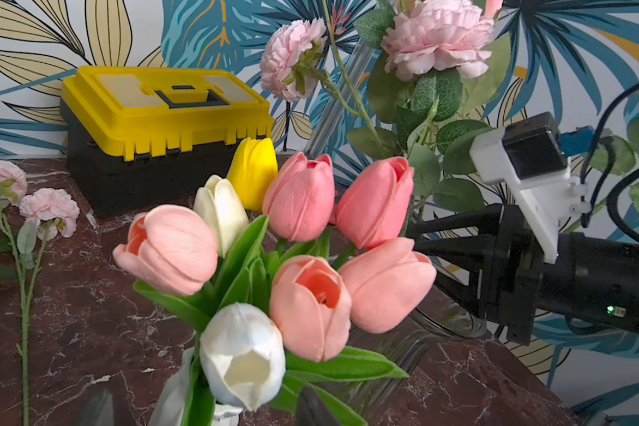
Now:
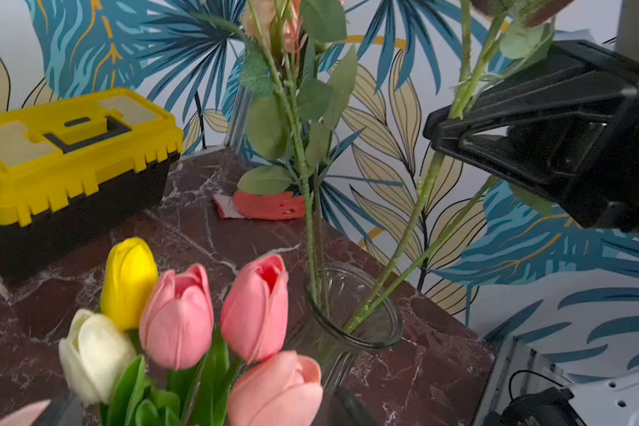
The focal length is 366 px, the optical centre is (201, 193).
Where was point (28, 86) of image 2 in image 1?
[145, 51]
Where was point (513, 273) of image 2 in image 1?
[618, 342]
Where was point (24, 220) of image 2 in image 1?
[128, 156]
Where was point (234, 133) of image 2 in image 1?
[316, 142]
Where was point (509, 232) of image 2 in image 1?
hidden
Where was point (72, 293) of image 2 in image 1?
hidden
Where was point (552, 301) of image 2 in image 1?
out of view
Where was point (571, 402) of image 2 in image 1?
out of view
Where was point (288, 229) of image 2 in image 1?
hidden
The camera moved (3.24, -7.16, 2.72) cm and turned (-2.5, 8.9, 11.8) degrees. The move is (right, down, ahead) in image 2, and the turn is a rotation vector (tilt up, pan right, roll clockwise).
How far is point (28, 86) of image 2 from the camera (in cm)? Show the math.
Same point in image 1: (145, 51)
Lens distortion: small, but non-square pixels can throw off triangulation
Depth ≈ 61.3 cm
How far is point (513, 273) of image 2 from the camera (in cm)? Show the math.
Same point in image 1: (618, 342)
Lens distortion: small, but non-square pixels can throw off triangulation
Depth ≈ 67.0 cm
